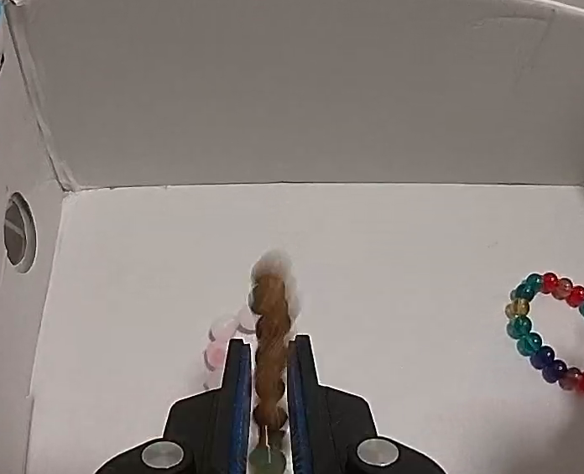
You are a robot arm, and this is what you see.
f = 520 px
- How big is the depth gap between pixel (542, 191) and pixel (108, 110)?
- 7.3 centimetres
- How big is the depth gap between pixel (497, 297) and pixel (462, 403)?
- 3.4 centimetres
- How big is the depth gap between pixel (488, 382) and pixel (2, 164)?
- 4.0 centimetres
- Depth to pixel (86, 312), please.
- 21.7 centimetres
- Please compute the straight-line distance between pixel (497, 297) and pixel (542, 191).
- 9.2 centimetres
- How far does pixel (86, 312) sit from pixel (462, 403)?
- 17.1 centimetres
